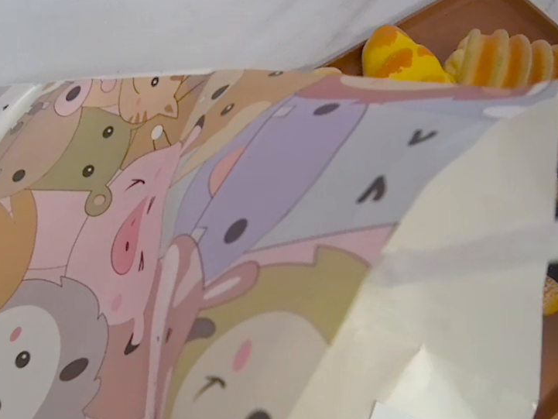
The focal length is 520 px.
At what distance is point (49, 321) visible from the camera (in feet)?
0.690

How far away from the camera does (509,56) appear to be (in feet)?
1.423

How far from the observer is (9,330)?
0.693ft

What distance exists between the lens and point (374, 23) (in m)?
0.491

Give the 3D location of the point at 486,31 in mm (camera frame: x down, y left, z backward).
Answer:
(-136, -165, -508)

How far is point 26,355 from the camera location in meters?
0.204

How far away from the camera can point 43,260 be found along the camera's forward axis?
0.228 m

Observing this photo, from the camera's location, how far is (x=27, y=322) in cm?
21.2

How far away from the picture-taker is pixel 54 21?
16.51 inches

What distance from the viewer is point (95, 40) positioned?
1.376 feet
